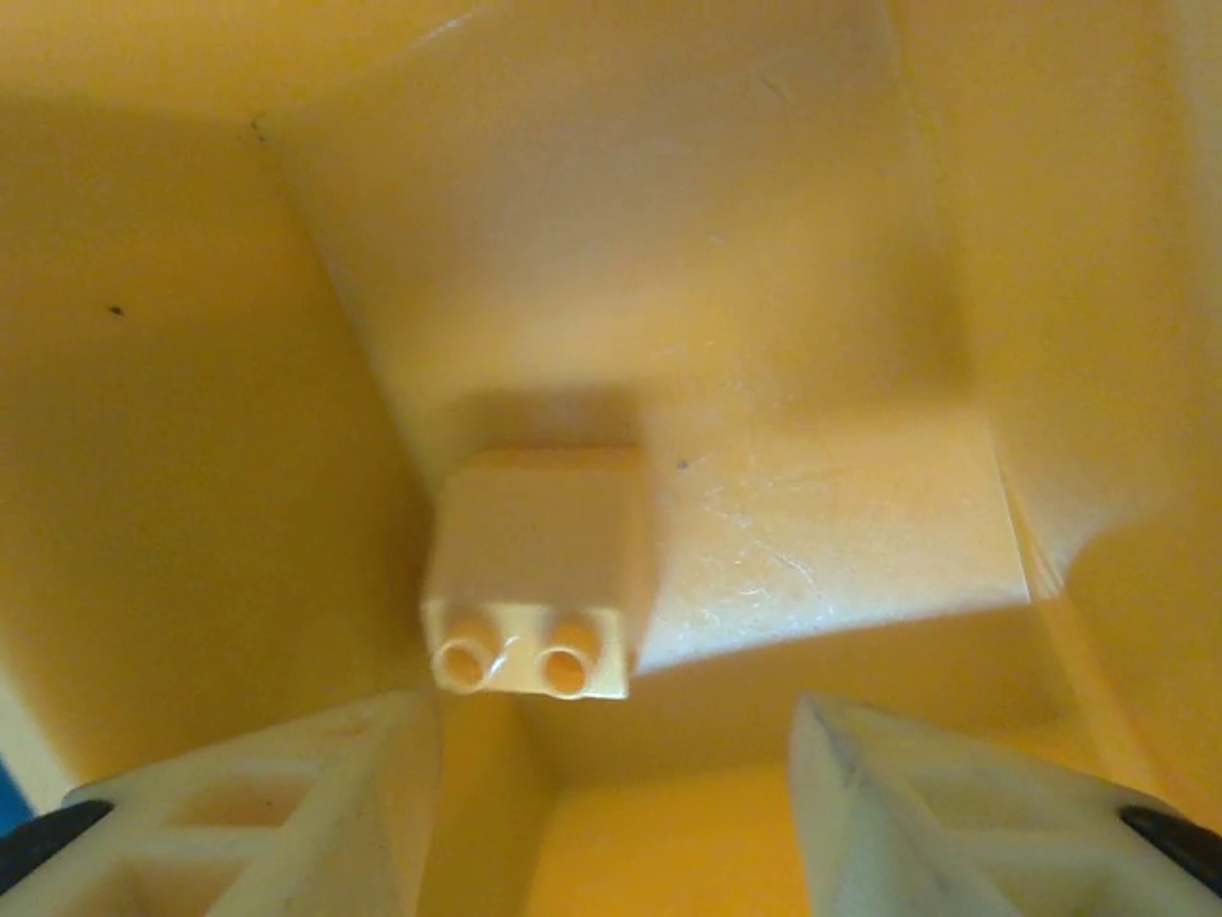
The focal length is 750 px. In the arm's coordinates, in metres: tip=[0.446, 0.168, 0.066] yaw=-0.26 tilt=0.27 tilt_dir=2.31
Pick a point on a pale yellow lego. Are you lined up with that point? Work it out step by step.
Pale yellow lego: at (541, 564)
Going straight down, the gripper lands at: (653, 628)
Offset right in the image ≈ -0.017 m
Offset up in the image ≈ 0.011 m
Image right, in the arm's axes = (cos(yaw), sin(yaw)) = (cos(-0.26), sin(-0.26)) = (0.966, -0.257)
Image up, in the arm's axes = (-sin(yaw), cos(yaw)) = (0.257, 0.966)
Move = offset right * image right + offset up * image up = -0.017 * (0.966, -0.257) + 0.011 * (0.257, 0.966) = (-0.014, 0.015) m
Target = tip + move = (0.446, 0.168) + (-0.014, 0.015) = (0.432, 0.183) m
Distance to move = sqrt((-0.014)^2 + 0.015^2) = 0.021 m
Lined up (within 0.02 m)? 0.021 >= 0.02, so no
